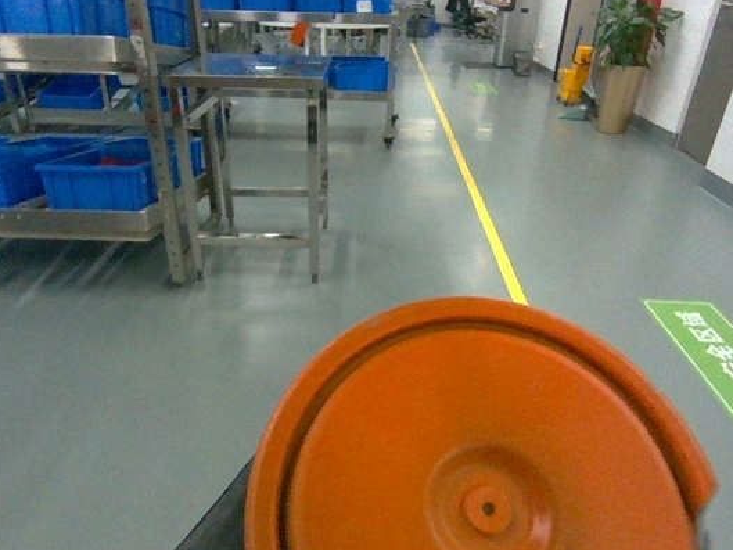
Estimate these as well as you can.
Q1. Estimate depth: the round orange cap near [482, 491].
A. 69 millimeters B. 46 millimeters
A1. A. 69 millimeters

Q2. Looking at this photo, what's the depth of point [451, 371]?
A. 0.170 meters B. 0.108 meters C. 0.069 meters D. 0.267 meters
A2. C. 0.069 meters

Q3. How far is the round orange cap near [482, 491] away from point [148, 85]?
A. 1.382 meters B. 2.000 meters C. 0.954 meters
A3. B. 2.000 meters

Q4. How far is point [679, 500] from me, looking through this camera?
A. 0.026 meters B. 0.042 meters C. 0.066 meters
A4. C. 0.066 meters

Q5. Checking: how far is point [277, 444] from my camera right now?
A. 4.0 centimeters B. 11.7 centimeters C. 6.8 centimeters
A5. C. 6.8 centimeters

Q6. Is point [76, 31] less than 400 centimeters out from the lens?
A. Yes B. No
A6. A. Yes

